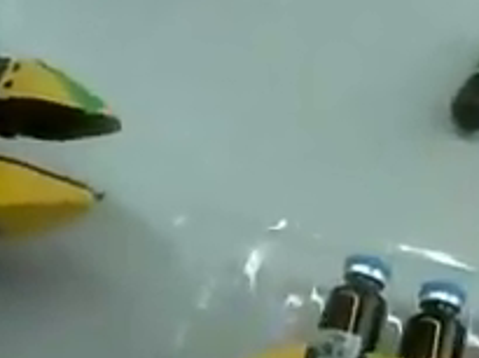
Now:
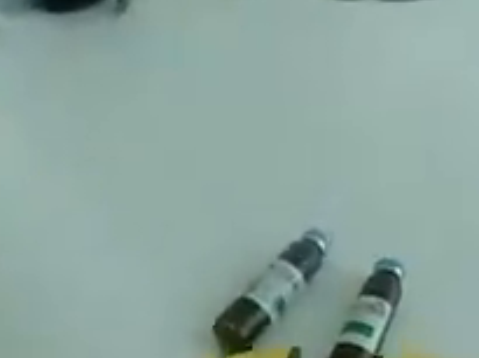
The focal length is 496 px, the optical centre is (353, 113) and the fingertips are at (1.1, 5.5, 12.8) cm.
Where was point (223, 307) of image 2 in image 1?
[456, 86]
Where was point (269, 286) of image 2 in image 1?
out of view
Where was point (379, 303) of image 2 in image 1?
out of view
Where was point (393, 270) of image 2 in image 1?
out of view
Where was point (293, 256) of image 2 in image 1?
out of view
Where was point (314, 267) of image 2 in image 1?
out of view
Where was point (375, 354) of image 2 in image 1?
out of view
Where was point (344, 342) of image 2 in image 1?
out of view
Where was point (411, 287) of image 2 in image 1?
out of view
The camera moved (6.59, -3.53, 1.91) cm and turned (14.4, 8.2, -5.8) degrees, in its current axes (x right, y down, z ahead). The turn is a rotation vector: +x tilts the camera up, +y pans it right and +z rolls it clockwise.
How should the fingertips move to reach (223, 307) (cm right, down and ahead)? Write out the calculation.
In image 1: (456, 86)
Lens distortion: too large to triangulate
Depth ≈ 20.1 cm
Right of the camera ≈ -5.8 cm
Down from the camera ≈ 8.5 cm
Offset = (right, down, depth) - fingertips = (-5.8, 8.5, 20.1) - (1.1, 5.5, 12.8) = (-6.9, 3.0, 7.3) cm
Would closing now pinch that exact spot? no
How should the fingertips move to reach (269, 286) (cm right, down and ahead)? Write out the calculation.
In image 1: out of view, so can't triangulate
Depth ≈ 19.5 cm
Right of the camera ≈ -3.5 cm
Down from the camera ≈ 7.2 cm
Offset = (right, down, depth) - fingertips = (-3.5, 7.2, 19.5) - (1.1, 5.5, 12.8) = (-4.6, 1.7, 6.7) cm
Would closing now pinch that exact spot? no
